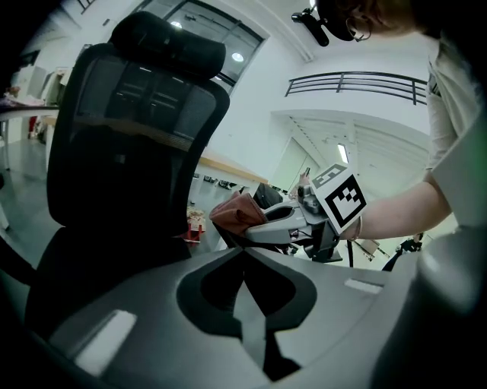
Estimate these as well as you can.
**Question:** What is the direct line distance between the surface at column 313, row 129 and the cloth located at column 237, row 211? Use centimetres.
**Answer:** around 399.8 centimetres

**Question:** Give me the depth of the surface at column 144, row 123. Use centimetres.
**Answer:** around 21.4 centimetres

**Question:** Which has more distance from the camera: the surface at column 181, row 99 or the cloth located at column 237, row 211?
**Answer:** the surface at column 181, row 99

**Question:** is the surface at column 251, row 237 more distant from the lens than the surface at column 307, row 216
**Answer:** yep

